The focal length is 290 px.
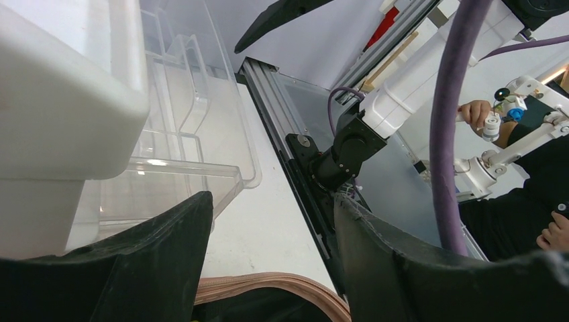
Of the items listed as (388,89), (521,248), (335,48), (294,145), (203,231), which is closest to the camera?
(203,231)

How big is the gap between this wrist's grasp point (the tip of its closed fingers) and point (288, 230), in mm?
269

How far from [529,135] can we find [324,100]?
584mm

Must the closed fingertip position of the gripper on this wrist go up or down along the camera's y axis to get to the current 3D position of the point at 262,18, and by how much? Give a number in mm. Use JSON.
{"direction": "up", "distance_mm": 169}

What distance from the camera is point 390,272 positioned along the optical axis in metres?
0.070

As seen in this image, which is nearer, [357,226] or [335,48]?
[357,226]

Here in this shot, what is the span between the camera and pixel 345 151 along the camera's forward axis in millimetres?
436

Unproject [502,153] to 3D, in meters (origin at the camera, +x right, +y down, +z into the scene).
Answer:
(0.675, -0.033, 0.880)

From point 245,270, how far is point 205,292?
15.0cm

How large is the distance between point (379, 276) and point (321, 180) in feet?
1.346

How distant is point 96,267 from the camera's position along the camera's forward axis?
0.057 metres

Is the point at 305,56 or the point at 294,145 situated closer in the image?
the point at 294,145

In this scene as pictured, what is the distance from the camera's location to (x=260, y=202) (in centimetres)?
40.6

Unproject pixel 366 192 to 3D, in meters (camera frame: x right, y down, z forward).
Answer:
(0.172, 0.056, 0.595)

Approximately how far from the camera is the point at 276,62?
0.666 meters

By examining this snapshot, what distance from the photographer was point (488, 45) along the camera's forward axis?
0.320 m

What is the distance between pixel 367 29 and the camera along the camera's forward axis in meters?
0.716

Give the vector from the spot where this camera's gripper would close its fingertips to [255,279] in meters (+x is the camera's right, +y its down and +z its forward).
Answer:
(-0.014, 0.066, 0.060)

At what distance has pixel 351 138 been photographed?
1.386 feet

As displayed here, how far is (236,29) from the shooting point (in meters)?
0.553

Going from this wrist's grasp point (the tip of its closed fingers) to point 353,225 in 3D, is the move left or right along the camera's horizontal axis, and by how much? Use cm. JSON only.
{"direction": "right", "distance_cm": 3.1}

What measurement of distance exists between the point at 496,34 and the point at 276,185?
32.7 centimetres

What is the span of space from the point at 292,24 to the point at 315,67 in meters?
0.147

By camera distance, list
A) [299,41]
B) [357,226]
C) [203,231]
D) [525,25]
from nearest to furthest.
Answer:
[357,226] < [203,231] < [525,25] < [299,41]

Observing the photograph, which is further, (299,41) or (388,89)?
(299,41)

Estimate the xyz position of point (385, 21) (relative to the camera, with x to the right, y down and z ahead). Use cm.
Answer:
(25.9, -36.2, 72.7)

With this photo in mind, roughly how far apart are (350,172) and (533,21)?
273 mm
